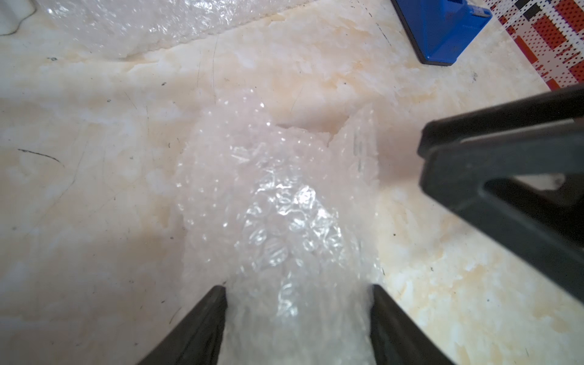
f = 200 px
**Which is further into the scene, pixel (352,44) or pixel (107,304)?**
Pixel (352,44).

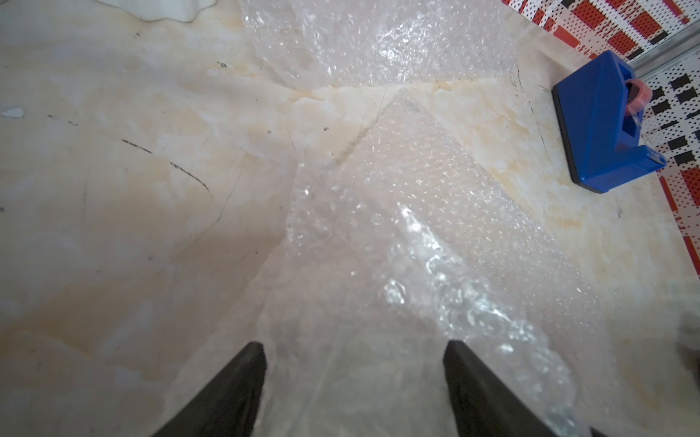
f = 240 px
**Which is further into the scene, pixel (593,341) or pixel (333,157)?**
Pixel (593,341).

